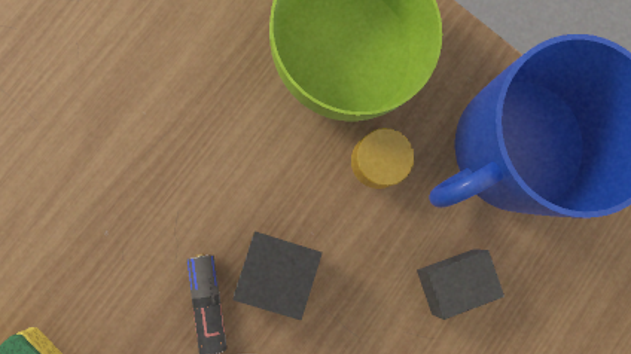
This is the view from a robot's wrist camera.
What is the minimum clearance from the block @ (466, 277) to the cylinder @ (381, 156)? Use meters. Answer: 0.05
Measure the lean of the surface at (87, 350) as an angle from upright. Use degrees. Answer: 90
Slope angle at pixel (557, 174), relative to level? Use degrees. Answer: 0
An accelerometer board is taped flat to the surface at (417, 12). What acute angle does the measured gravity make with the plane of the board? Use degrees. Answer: 7
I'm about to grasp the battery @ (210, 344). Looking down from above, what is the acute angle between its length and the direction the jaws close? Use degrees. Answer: 81
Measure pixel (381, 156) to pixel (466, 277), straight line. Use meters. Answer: 0.08
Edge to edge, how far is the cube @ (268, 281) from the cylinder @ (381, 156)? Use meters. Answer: 0.05
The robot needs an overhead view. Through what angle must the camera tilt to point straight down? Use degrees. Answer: 8
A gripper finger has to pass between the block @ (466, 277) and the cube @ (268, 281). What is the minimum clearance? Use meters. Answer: 0.06
